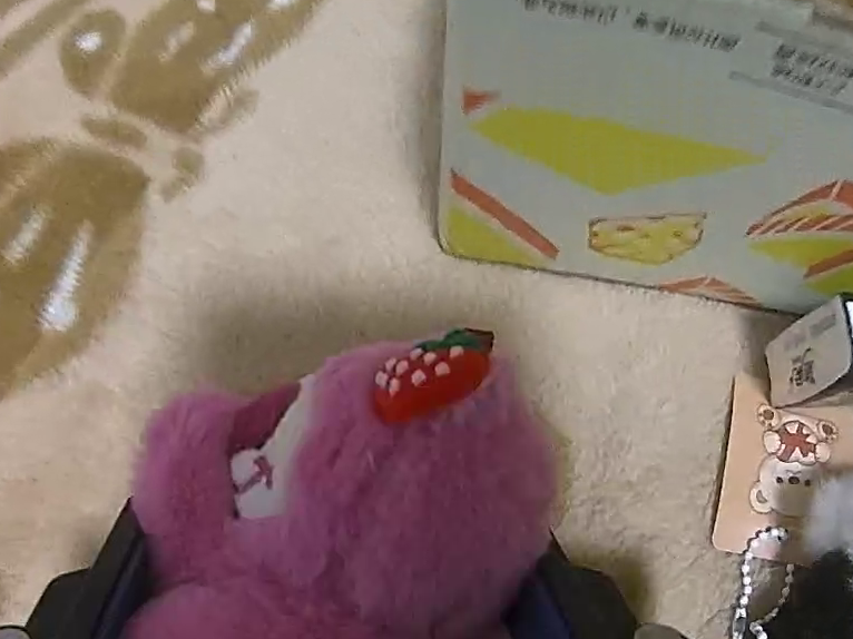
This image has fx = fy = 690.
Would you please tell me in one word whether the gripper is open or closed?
Open
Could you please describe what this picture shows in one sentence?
A fuzzy pinkish-purple plush toy with a red strawberry on its head sits between dark gripper jaws on a cream and brown fuzzy cloth, with a pale printed package and a card with a bear on it to the right.
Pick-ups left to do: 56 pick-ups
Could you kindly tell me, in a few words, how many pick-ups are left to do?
56 pick-ups
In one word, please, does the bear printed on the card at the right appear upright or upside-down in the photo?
Upside-down
